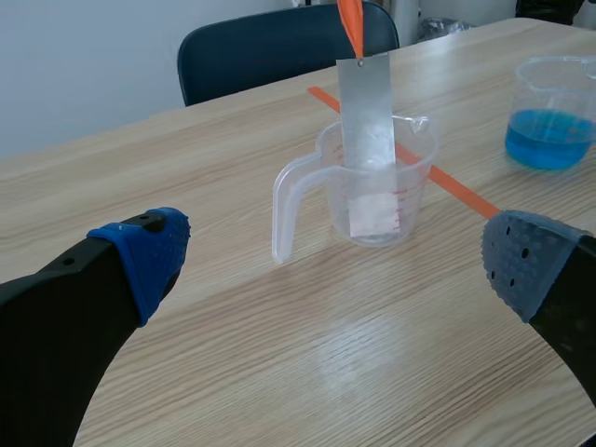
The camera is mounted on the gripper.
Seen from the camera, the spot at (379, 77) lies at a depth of 30.8 cm.
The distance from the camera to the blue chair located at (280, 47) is 73.0 cm.
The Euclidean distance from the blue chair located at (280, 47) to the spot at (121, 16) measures 67.1 cm.
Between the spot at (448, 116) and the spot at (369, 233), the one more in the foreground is the spot at (369, 233).
